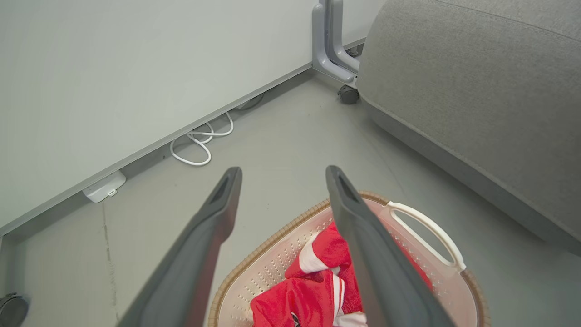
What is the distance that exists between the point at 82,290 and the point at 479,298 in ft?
2.186

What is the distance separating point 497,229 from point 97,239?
85.3 cm

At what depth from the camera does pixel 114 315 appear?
1.285ft

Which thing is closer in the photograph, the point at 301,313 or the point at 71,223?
the point at 301,313

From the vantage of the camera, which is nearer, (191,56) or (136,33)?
(136,33)

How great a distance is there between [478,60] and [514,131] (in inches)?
4.50

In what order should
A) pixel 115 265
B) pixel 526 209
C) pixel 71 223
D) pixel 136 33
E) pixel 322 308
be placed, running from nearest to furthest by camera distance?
pixel 322 308 < pixel 526 209 < pixel 136 33 < pixel 115 265 < pixel 71 223

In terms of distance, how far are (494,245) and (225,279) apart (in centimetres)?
48.7

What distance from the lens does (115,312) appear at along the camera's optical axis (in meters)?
0.395

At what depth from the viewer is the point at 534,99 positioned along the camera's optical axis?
269 millimetres

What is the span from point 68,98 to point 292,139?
481mm

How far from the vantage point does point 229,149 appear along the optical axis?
623 mm

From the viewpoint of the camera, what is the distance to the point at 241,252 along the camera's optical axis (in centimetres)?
44.5

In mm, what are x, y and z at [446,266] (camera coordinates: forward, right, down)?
(275, 200, 141)

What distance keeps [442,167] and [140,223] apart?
68.2 centimetres

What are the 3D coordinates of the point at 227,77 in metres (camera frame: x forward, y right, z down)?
(0.570, -0.162, -0.204)

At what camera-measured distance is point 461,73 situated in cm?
32.7

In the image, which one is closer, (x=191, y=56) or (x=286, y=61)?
(x=191, y=56)

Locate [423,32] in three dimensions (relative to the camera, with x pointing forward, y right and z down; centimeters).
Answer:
(35.2, 21.7, -20.2)

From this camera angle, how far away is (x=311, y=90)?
760mm

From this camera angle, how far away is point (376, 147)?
583 millimetres

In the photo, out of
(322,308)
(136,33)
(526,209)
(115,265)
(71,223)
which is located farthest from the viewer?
(71,223)

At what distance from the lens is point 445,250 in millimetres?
411
